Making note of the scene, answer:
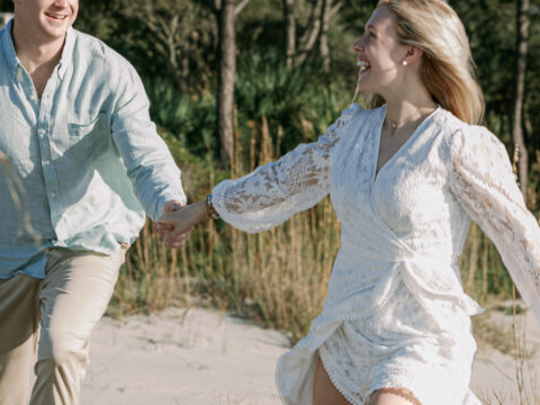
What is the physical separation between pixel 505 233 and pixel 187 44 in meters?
27.4

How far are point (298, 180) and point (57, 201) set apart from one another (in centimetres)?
93

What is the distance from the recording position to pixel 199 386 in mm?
6723

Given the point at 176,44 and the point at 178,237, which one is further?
the point at 176,44

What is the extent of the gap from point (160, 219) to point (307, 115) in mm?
10318

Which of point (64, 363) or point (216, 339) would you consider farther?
point (216, 339)

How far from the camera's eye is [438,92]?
3168mm

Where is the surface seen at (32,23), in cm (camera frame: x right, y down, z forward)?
(-78, -59, 376)

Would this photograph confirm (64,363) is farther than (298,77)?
No

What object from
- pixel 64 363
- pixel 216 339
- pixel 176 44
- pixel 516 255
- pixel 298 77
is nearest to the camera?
pixel 516 255

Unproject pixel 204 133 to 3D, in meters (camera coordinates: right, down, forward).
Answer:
(-0.88, -0.92, 15.29)

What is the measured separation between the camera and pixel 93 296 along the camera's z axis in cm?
371

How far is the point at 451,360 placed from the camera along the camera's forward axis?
287 cm

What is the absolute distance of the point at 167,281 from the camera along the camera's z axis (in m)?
8.76

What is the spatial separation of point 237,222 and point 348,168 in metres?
0.47

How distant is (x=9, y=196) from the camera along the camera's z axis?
365 cm

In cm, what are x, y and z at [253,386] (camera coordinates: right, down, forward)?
(-10, 110, 682)

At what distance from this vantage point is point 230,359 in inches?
296

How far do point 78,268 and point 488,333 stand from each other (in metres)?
5.40

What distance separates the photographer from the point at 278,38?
1343 inches

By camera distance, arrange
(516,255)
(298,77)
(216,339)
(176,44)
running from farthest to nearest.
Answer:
1. (176,44)
2. (298,77)
3. (216,339)
4. (516,255)

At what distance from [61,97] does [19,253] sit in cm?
54

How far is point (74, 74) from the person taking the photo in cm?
387
